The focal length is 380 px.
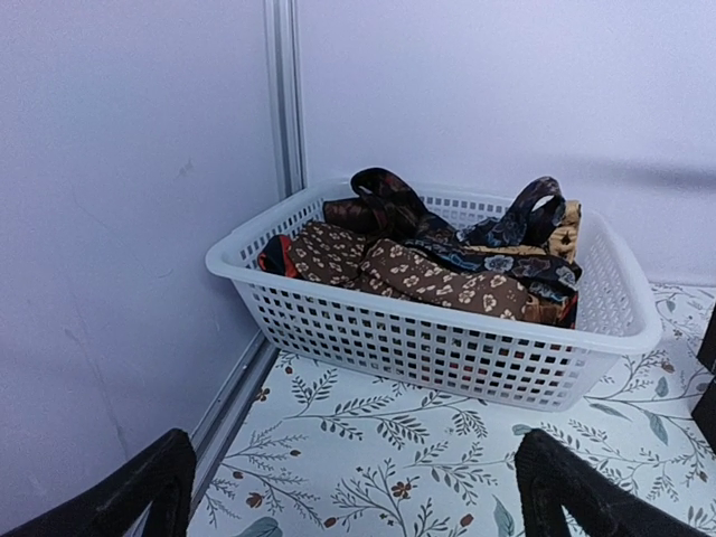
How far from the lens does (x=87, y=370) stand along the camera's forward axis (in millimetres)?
197

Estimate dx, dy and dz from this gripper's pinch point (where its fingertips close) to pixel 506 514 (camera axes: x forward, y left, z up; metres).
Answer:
(0.100, -0.096, -0.108)

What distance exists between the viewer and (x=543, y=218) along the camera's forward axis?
1.032 feet

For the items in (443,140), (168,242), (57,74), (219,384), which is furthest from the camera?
(443,140)

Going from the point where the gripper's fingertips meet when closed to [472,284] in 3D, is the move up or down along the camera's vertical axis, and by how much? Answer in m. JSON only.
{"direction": "up", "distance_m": 0.038}

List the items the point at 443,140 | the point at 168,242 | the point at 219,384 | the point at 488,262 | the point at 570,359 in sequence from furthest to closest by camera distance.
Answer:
the point at 443,140, the point at 219,384, the point at 488,262, the point at 168,242, the point at 570,359

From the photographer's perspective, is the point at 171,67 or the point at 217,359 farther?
the point at 217,359

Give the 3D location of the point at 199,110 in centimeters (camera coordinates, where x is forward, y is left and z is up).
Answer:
(29.8, 13.6, 13.4)

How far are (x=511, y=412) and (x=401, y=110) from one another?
35.0 cm

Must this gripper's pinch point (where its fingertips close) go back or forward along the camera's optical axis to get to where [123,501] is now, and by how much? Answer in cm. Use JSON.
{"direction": "back", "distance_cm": 3.5}

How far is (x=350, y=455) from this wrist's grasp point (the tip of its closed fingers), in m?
0.175

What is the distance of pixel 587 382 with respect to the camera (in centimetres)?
21.8

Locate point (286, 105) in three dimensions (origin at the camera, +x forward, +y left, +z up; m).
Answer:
(0.437, 0.083, 0.193)

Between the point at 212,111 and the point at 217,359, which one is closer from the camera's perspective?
the point at 212,111

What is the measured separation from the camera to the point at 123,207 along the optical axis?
0.741 ft

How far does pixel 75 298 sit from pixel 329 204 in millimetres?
308

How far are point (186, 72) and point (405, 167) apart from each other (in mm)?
284

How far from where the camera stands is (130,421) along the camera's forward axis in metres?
0.232

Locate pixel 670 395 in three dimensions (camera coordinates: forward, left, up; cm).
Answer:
(25.1, -28.8, -12.1)

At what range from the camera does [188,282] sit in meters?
0.305

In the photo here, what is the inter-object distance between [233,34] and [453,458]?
1.394ft

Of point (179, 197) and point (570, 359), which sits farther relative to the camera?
point (179, 197)

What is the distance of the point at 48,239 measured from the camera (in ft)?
0.549

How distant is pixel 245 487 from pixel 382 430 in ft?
0.354

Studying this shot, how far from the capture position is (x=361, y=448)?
25.3 centimetres

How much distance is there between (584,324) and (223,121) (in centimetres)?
38.8

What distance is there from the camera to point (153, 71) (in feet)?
0.763
